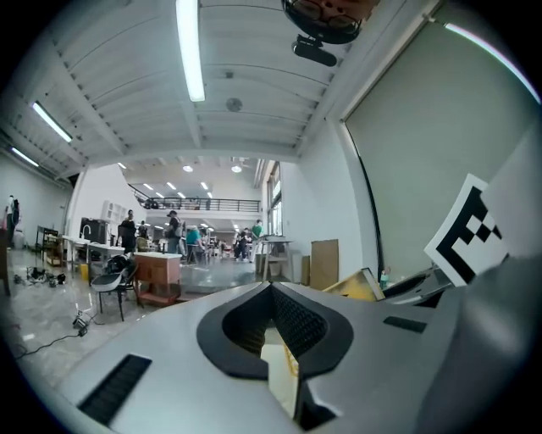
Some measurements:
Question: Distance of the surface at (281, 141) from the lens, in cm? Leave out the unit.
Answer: 232.9

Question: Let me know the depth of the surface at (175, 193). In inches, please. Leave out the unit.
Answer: 164.5

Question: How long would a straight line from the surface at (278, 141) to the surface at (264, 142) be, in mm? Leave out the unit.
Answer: 271

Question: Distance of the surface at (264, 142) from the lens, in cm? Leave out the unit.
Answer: 233.8

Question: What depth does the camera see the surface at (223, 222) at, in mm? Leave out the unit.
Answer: 4616

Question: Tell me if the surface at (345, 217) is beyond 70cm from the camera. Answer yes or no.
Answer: Yes.

